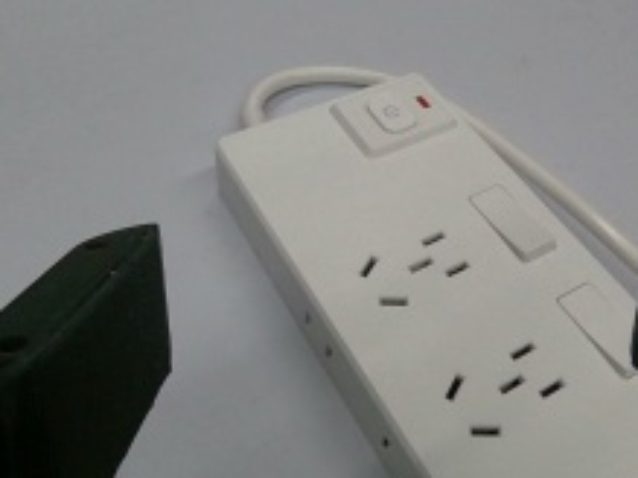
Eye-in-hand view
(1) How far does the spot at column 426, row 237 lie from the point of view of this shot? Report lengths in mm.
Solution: 195
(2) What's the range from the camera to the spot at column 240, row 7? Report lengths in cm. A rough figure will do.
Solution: 30
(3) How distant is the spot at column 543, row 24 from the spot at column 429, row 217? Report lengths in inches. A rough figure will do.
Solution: 6
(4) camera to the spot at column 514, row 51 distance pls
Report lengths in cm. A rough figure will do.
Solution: 29
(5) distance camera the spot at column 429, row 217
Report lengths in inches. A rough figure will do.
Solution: 8
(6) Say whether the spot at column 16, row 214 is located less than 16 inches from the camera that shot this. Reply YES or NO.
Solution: YES.
